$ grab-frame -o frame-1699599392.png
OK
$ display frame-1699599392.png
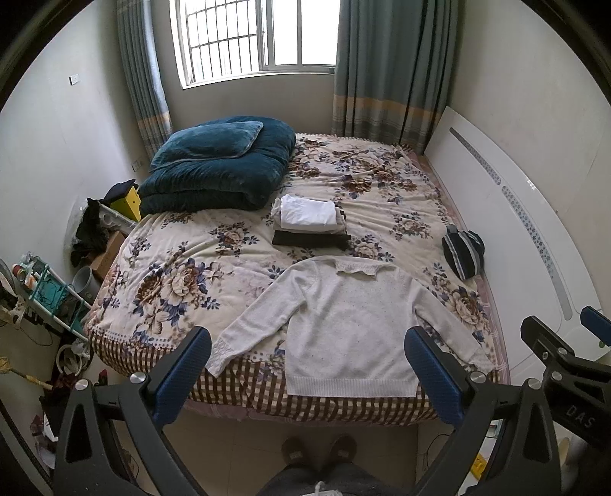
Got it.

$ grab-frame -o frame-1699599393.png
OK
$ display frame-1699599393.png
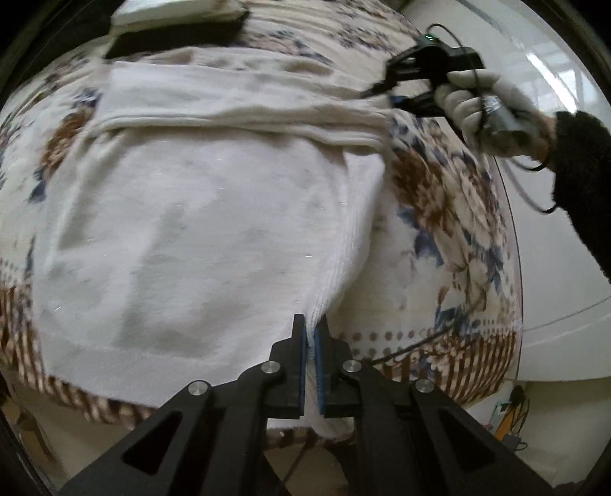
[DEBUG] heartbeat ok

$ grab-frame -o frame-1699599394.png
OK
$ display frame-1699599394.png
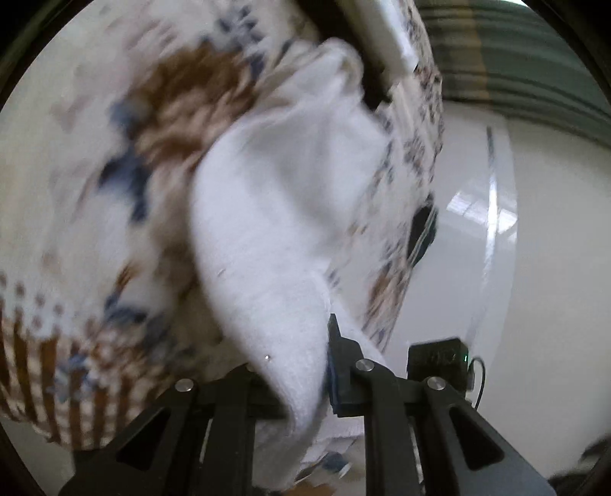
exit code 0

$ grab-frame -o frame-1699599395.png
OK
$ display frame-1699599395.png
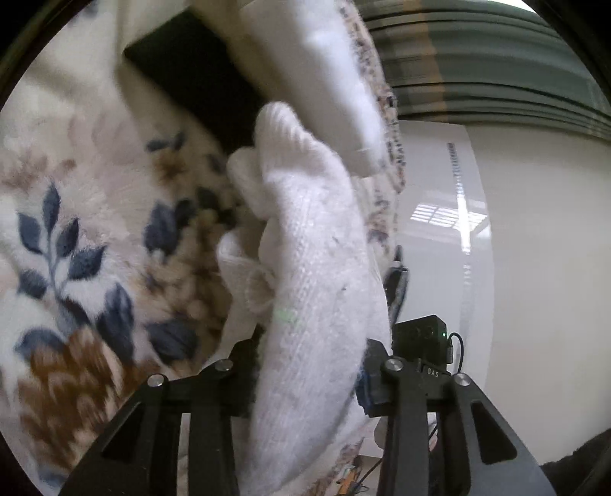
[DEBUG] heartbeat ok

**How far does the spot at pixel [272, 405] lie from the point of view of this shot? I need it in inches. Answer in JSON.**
{"answer_in": 2.8}

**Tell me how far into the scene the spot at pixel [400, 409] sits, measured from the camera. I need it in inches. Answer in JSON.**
{"answer_in": 2.3}

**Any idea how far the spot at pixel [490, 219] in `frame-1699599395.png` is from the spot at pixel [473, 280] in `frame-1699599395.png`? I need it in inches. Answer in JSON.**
{"answer_in": 15.5}

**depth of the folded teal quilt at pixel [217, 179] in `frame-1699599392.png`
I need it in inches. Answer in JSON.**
{"answer_in": 44.0}

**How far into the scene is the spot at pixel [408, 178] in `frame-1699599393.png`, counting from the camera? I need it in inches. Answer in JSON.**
{"answer_in": 13.0}

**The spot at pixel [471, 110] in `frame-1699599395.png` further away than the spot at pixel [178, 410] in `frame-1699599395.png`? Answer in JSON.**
{"answer": true}

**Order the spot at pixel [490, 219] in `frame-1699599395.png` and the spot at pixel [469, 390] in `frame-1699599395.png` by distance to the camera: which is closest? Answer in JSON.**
{"answer": "spot at pixel [469, 390] in `frame-1699599395.png`"}

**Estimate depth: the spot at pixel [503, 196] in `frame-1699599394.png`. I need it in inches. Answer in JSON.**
{"answer_in": 37.1}

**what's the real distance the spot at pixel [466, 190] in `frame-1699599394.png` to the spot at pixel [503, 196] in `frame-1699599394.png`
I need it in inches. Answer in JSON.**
{"answer_in": 10.0}

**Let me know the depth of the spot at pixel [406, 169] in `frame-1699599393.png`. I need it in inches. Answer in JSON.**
{"answer_in": 13.1}

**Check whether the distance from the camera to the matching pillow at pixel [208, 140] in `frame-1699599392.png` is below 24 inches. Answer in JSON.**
{"answer": false}

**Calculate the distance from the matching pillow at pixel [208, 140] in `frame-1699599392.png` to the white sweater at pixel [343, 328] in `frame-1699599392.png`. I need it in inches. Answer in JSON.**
{"answer_in": 51.7}

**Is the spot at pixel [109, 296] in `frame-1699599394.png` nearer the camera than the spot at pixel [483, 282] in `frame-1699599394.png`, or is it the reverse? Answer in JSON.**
{"answer": "spot at pixel [109, 296] in `frame-1699599394.png`"}

